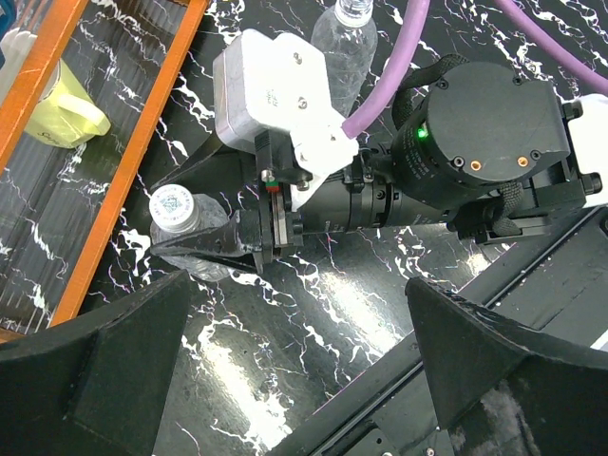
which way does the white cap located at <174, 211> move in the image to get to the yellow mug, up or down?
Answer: up
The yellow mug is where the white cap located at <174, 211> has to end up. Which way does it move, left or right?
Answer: left
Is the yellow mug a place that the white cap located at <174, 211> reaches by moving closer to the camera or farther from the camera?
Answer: farther
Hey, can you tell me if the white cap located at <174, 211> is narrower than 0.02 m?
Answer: no
